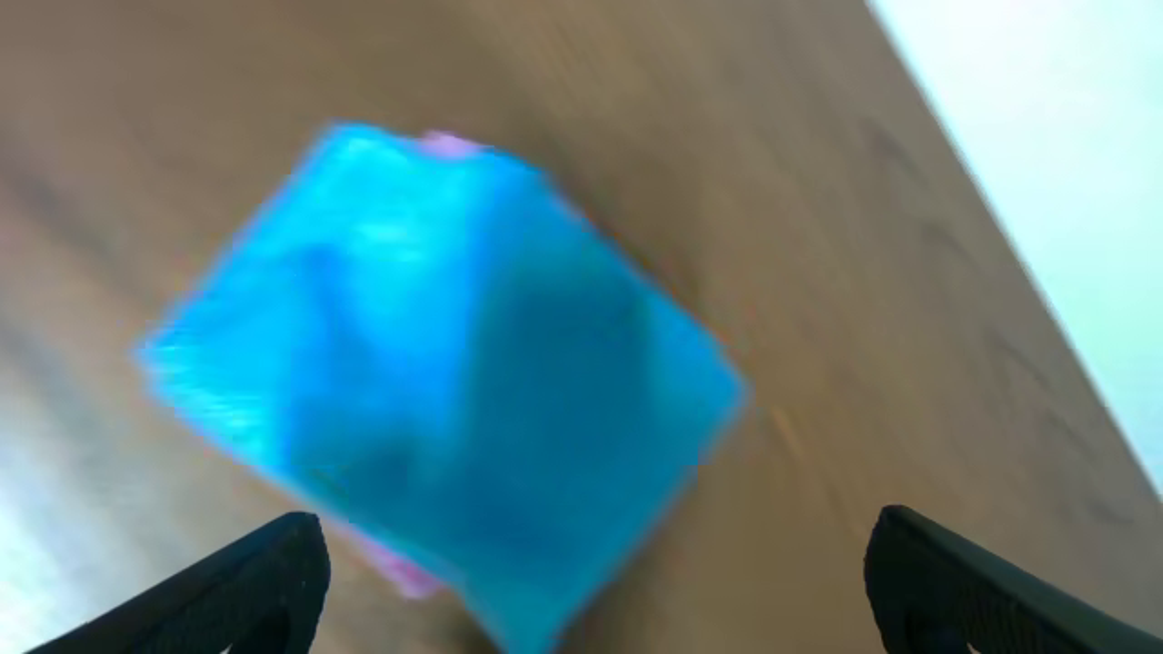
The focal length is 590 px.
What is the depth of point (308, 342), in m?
0.166
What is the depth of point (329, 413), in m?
0.167
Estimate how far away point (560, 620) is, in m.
0.191
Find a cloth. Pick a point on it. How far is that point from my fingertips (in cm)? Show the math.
Where the fingertips would meet: pixel (579, 537), depth ≈ 9.5 cm
Cloth: pixel (457, 366), depth ≈ 17.8 cm
Ahead = object depth - fingertip depth = 17.8 - 9.5 = 8.3 cm
Right of the fingertips ≈ -3.8 cm
Down from the fingertips ≈ -2.2 cm
Total distance = √(ahead² + right² + down²) = √(8.3² + (-3.8)² + (-2.2)²) = 9.4 cm
